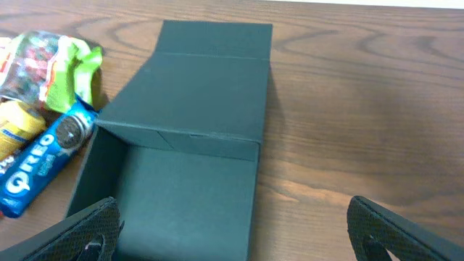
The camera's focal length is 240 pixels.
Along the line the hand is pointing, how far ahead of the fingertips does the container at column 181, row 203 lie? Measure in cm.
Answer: about 17.2 centimeters
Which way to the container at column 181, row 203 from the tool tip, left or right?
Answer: left
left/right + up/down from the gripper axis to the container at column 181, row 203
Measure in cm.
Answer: left: 6.5 centimeters, then down: 14.9 centimeters
